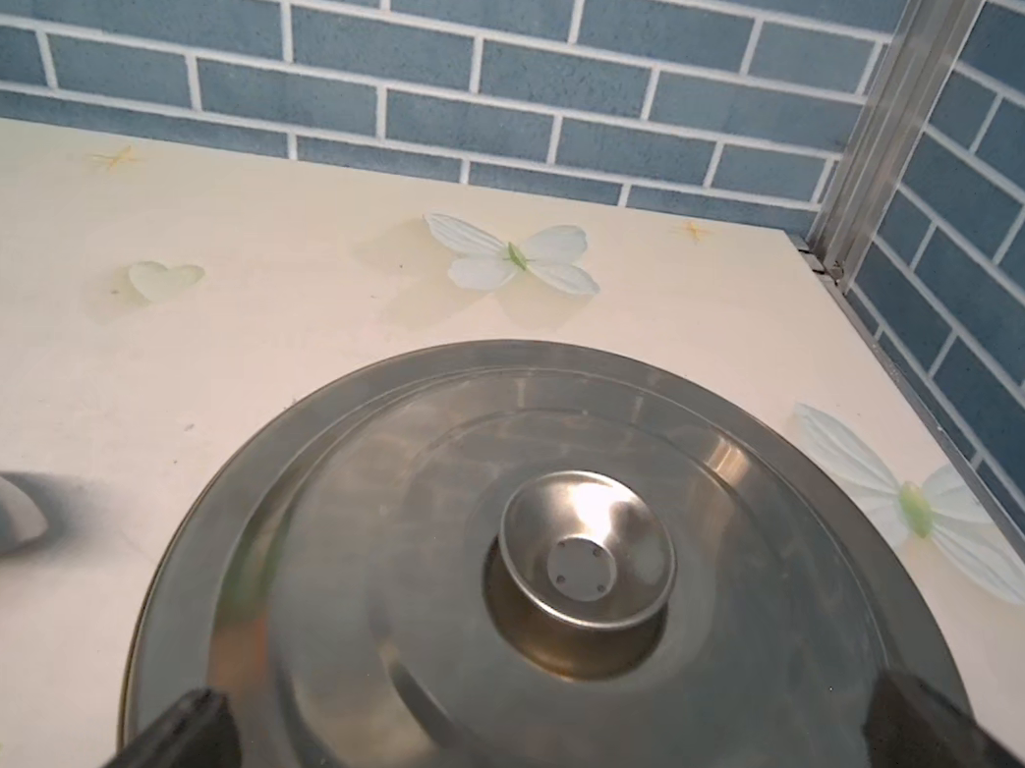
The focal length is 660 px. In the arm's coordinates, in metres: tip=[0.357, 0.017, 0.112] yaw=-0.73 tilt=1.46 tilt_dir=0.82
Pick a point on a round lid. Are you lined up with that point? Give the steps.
Round lid: at (503, 433)
Going straight down, the gripper lands: below the image
Gap right in the image ≈ -0.001 m
Gap up in the image ≈ 0.149 m
Image right, in the arm's axes = (cos(yaw), sin(yaw)) = (cos(-0.73), sin(-0.73)) = (0.745, -0.667)
Image up, in the arm's axes = (-sin(yaw), cos(yaw)) = (0.667, 0.745)
Move = gap right · image right + gap up · image up = -0.001 · (0.745, -0.667) + 0.149 · (0.667, 0.745) = (0.099, 0.112) m
Target = tip + move = (0.357, 0.017) + (0.099, 0.112) = (0.456, 0.129) m
Distance to move = √(0.099² + 0.112²) = 0.149 m
Lined up (within 0.02 m)? 0.149 ≥ 0.02, so no
